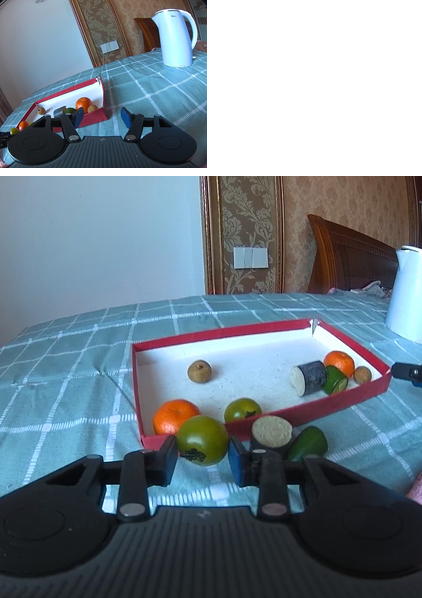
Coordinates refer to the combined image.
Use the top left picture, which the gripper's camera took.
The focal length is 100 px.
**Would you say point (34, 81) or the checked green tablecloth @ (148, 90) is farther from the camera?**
point (34, 81)

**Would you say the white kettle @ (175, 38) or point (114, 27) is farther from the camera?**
point (114, 27)

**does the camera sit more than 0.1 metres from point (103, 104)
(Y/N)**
Y

